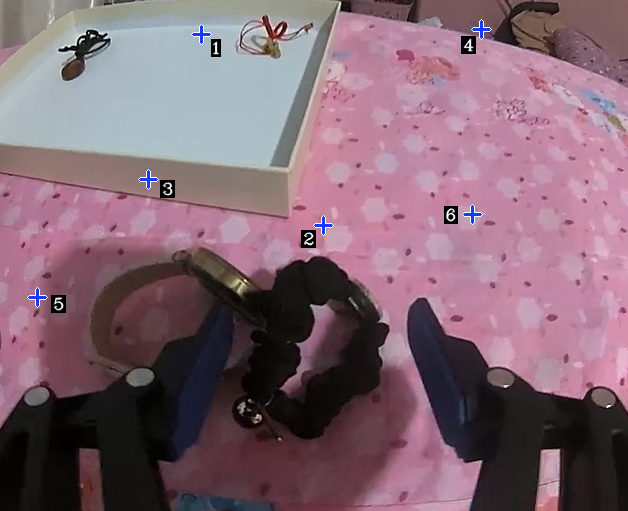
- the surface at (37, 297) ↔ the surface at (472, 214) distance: 24 centimeters
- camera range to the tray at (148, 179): 18 centimeters
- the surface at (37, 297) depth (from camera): 16 centimeters
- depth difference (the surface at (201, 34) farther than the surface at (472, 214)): 12 centimeters
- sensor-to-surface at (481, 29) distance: 93 centimeters
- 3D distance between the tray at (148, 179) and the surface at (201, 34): 22 centimeters
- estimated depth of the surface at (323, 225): 19 centimeters
